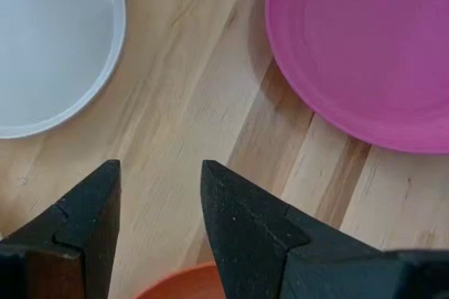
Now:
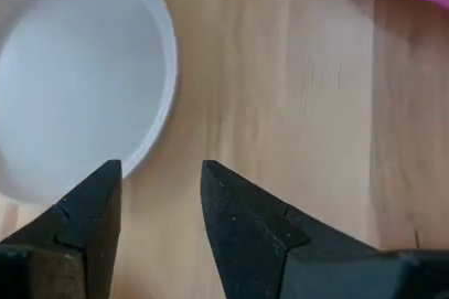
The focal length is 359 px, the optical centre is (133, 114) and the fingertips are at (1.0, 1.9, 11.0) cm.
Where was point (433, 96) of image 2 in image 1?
[273, 151]
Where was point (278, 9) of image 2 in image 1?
[204, 50]
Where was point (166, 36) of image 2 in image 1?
[116, 35]
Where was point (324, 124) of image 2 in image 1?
[201, 145]
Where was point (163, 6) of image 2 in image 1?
[124, 10]
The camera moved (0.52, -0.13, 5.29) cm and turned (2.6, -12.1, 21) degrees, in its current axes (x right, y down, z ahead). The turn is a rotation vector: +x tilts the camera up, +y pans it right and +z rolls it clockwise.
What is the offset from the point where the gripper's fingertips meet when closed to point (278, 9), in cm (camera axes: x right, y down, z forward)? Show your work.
Same point in image 1: (204, 50)
Lens distortion: small, but the point shifts too little to triangulate reliably
Depth ~ 21.8 cm
Right of the camera ~ 8.9 cm
Down from the camera ~ -6.5 cm
From the fingertips = (right, down, depth) - fingertips = (8.9, -6.5, 21.8) - (1.0, 1.9, 11.0) = (7.9, -8.4, 10.8) cm
Between the fingers? no
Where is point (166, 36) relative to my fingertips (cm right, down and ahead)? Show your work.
Same point in image 1: (116, 35)
Lens distortion: small
Corrected for the turn = (116, 35) rotated by (-2.6, 12.1, -21) degrees = (166, 49)
Shift in y = 49 - 36 = 13 px
Pixels from centre = 49 - 114 = -65 px
Depth = (focal length * move down - pixels from centre * move ahead) / shift = (359 * (-0.13) - (-65) * 5.29) / 13 = (-46.67 - (-343.85)) / 13 = 297.18 / 13 = 22.9 cm
Right of the camera = (x - centre x) * depth / focal length = (166 - 133) * 22.9 / 359 = 2.1 cm
Down from the camera = (y - centre y) * depth / focal length = (36 - 114) * 22.9 / 359 = -5.0 cm
From the fingertips = (right, down, depth) - fingertips = (2.1, -5.0, 22.9) - (1.0, 1.9, 11.0) = (1.1, -6.9, 11.9) cm
Between the fingers? no
